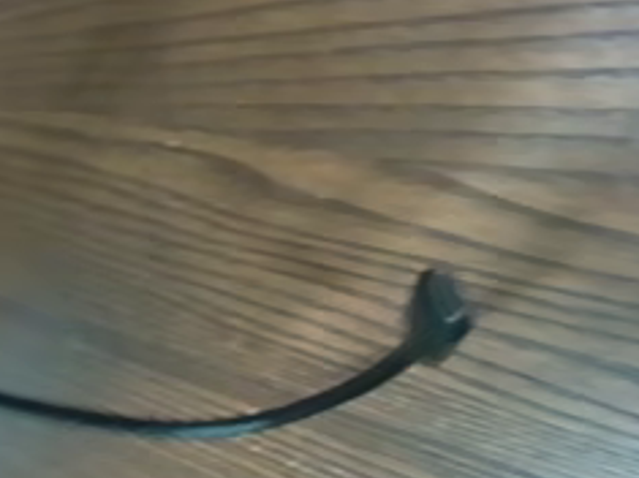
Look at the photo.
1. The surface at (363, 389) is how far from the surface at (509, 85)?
92 millimeters
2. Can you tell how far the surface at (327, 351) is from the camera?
255 millimeters
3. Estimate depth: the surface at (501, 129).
217 millimeters
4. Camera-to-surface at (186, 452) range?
295 millimeters
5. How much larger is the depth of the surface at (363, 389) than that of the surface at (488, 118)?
33 millimeters
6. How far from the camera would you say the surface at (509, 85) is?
214 millimeters
